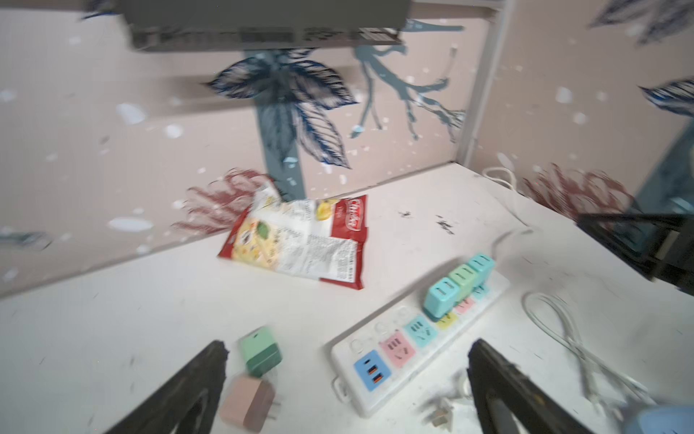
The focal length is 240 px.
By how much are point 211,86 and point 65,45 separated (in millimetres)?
186

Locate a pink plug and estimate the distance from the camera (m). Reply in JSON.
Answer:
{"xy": [248, 403], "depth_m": 0.269}

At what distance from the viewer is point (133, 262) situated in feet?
1.541

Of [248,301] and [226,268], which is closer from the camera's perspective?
[248,301]

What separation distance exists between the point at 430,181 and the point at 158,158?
0.664m

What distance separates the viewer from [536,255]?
48.5 centimetres

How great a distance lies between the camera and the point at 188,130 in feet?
1.533

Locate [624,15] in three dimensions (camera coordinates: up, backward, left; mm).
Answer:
(343, -456, -524)

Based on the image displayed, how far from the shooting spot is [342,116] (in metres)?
0.609

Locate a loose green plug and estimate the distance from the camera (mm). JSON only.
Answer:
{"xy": [258, 351], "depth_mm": 314}

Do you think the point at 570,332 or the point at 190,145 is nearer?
the point at 570,332

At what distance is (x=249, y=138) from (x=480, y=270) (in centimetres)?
49.4

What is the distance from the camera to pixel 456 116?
783 mm

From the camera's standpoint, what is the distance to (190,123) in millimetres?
464

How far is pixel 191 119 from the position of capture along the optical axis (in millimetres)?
462

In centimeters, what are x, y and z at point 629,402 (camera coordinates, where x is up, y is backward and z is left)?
(-21.1, -28.8, -33.6)

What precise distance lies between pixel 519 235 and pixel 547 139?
0.277 m

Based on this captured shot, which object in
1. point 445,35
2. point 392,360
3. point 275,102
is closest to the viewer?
point 392,360

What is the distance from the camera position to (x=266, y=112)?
521mm
